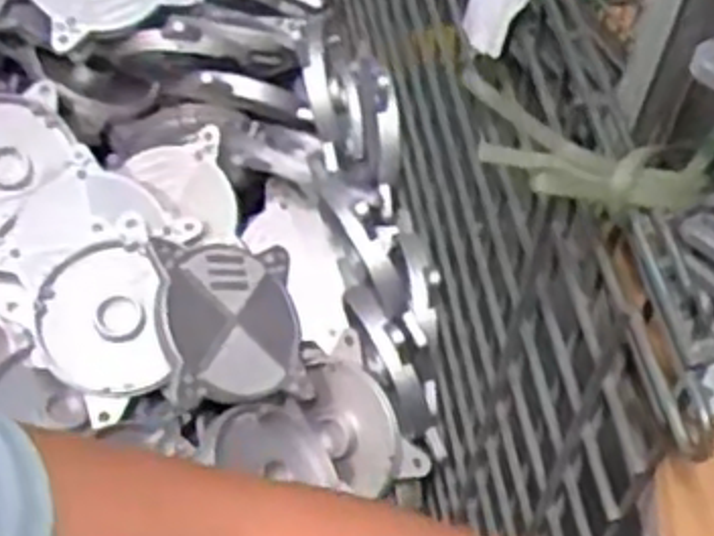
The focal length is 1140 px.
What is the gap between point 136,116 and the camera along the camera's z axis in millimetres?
1132

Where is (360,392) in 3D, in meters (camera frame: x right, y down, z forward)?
(0.003, 0.111, 1.019)

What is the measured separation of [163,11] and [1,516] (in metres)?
0.816

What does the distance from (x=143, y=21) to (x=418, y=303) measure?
1.173 ft

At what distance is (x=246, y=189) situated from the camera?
1128mm

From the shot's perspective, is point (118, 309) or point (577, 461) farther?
point (118, 309)

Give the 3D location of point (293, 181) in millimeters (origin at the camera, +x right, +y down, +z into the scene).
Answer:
(-57, -78, 1032)

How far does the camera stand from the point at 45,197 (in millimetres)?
1056

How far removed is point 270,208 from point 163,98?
6.67 inches

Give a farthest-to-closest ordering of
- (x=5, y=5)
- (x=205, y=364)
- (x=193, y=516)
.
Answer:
(x=5, y=5) → (x=205, y=364) → (x=193, y=516)

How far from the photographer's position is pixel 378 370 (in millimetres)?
1007

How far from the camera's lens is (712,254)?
536 millimetres

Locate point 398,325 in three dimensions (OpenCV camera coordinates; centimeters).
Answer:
(3.3, 4.6, 90.8)

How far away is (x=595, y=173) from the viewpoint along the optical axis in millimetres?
520

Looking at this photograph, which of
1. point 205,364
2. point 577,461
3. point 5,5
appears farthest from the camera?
point 5,5

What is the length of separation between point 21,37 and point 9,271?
239mm

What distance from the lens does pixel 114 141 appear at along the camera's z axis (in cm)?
112.2

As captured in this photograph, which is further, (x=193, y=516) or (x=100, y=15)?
(x=100, y=15)

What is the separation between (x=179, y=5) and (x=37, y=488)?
81.9cm

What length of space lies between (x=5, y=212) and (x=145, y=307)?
0.625ft

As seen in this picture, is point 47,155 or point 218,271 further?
point 47,155

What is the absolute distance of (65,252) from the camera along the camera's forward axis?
1.017 metres

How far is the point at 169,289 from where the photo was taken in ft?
3.178
